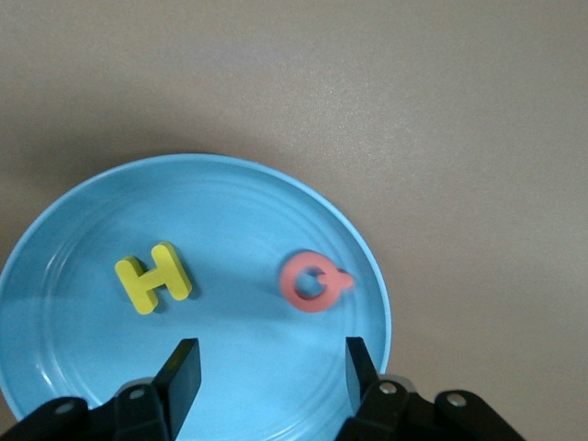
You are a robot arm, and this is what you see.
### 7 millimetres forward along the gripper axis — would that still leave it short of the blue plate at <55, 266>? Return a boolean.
True

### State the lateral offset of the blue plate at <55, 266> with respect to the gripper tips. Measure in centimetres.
Left 11 centimetres

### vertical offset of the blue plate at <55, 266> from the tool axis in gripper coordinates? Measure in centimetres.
Up 4 centimetres

